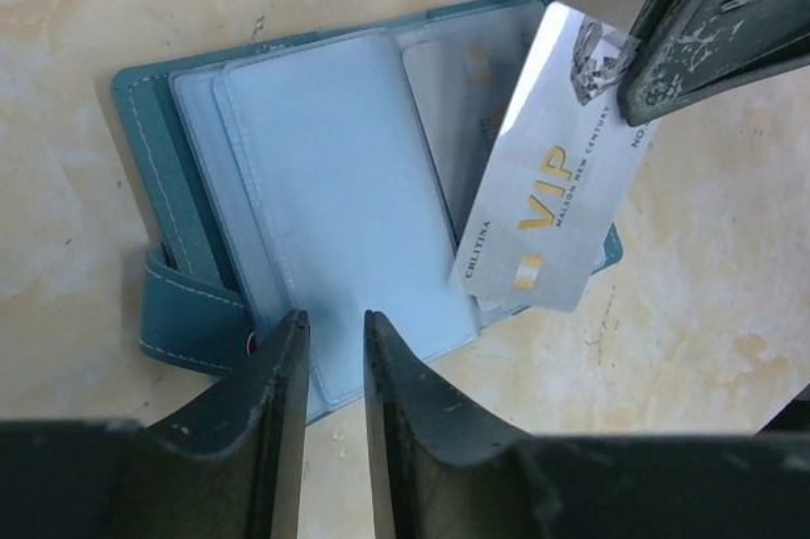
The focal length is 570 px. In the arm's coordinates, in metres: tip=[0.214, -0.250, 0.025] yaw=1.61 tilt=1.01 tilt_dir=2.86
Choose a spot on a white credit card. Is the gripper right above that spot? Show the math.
White credit card: at (567, 154)
Spot straight below the gripper: (322, 324)
Offset right in the image ~ 0.072 m
Offset up in the image ~ 0.050 m
Image right, in the arm's axes = (cos(yaw), sin(yaw)) = (cos(1.61), sin(1.61)) = (-0.039, 0.999)
Image up, in the arm's axes = (-sin(yaw), cos(yaw)) = (-0.999, -0.039)
Move = offset right * image right + offset up * image up = 0.072 * (-0.039, 0.999) + 0.050 * (-0.999, -0.039) = (-0.053, 0.070) m
Goal = tip + move = (0.214, -0.250) + (-0.053, 0.070) = (0.161, -0.180) m
Length of the move = sqrt((-0.053)**2 + 0.070**2) = 0.088 m
Lined up (within 0.02 m)? 0.088 >= 0.02, so no
